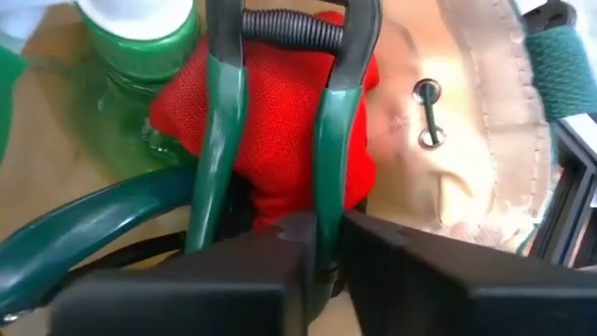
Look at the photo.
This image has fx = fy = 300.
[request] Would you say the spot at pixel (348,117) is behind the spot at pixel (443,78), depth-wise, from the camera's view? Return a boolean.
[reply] False
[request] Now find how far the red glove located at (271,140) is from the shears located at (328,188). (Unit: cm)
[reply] 2.2 centimeters
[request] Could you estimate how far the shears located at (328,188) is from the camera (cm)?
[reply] 8.8 centimeters
